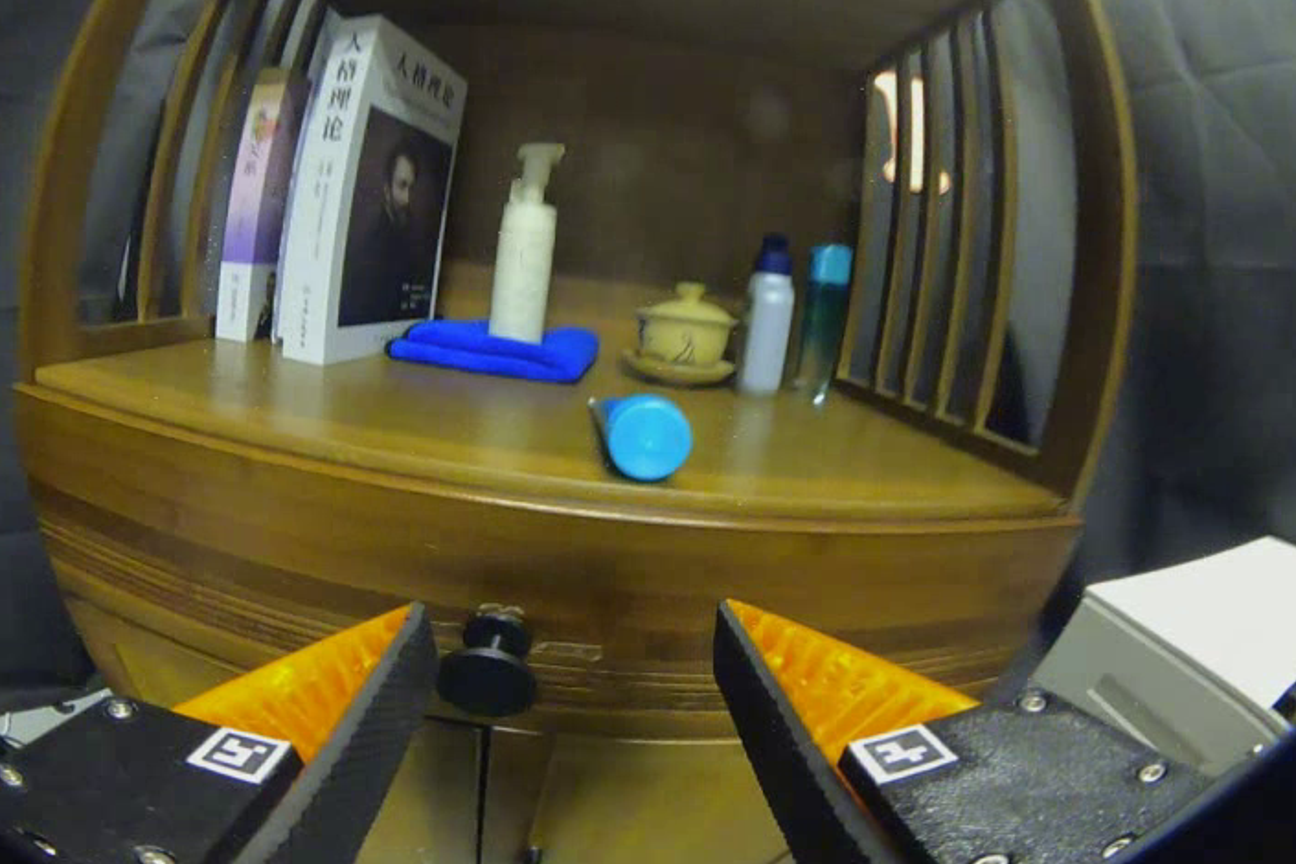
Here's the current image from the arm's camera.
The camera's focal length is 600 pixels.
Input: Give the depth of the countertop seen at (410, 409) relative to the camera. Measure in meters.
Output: ~0.290 m
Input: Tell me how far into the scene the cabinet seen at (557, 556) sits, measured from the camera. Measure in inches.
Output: ~8.1 in
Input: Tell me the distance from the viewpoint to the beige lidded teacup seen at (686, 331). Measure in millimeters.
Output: ~438 mm
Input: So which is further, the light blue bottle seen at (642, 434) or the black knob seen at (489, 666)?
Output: The light blue bottle
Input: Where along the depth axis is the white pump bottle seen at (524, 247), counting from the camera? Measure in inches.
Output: ~18.0 in
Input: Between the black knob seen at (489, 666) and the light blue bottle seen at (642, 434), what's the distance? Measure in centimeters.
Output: ~11.1 cm
